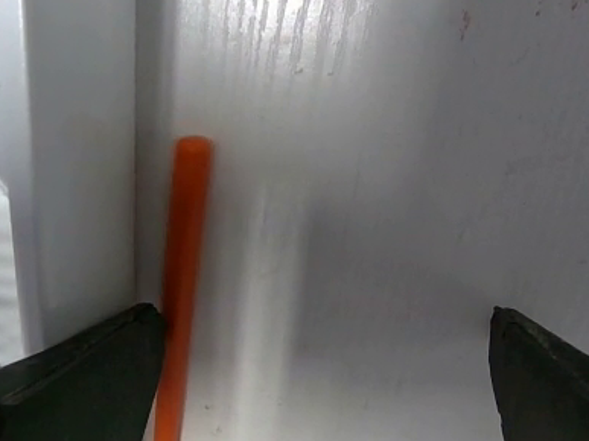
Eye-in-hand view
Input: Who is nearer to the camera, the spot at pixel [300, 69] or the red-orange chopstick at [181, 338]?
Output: the spot at pixel [300, 69]
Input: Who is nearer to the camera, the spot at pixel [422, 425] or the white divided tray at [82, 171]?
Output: the white divided tray at [82, 171]
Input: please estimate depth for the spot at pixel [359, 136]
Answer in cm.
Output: 13.0 cm
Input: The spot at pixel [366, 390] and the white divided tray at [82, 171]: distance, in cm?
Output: 9.0 cm
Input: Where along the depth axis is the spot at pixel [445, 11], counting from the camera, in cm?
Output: 11.7 cm
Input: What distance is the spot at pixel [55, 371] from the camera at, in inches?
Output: 4.0 in
